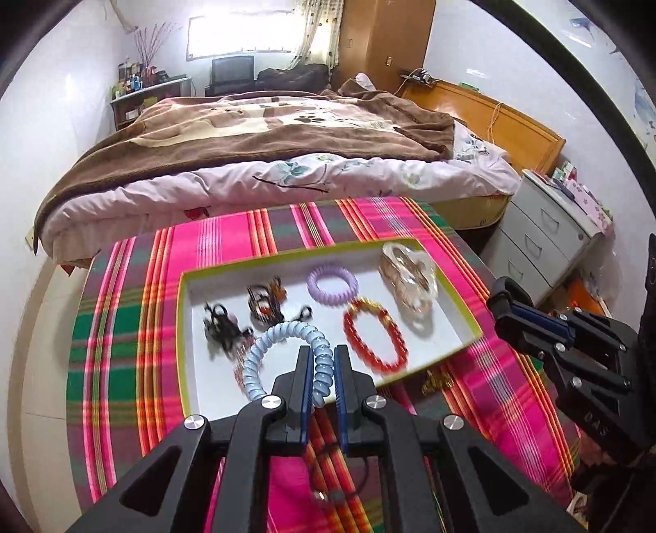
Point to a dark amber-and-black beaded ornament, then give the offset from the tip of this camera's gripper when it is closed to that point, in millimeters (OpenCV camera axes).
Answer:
(265, 301), offset (-57, -20, 110)

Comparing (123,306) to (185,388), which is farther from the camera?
(123,306)

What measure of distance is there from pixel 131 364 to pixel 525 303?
0.362 m

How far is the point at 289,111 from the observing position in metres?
1.040

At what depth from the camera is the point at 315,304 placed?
25.8 cm

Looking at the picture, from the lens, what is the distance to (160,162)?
522 millimetres

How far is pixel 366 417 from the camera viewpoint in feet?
0.246

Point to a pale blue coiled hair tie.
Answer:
(283,349)

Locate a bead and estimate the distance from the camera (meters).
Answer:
(336, 484), 0.152 meters

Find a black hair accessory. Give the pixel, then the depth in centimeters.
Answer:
[222, 324], 21.0 centimeters

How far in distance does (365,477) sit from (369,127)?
1242 millimetres

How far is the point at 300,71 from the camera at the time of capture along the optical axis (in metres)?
1.725

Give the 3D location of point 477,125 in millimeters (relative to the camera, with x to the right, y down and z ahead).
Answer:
(976, -1038, 1151)

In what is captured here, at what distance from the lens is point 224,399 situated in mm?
185

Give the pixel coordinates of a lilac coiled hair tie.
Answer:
(332,284)

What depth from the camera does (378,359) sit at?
0.219m

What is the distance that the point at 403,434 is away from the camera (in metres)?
0.062

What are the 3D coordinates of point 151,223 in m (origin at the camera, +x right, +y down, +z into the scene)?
(-0.439, -0.161, 0.515)

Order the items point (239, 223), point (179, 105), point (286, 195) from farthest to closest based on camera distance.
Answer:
point (179, 105), point (286, 195), point (239, 223)

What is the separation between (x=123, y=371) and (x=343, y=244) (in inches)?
10.77

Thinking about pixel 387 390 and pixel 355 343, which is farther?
pixel 355 343

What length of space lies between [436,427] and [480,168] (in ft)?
3.725
